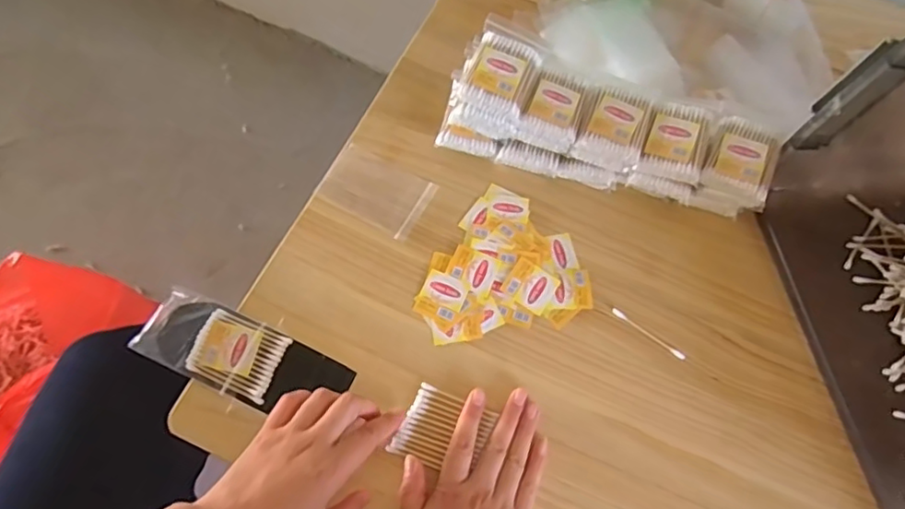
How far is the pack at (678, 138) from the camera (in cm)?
54.5
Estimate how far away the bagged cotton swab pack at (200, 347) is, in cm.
50.6
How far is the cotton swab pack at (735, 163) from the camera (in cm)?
54.3
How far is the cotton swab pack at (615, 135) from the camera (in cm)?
55.8
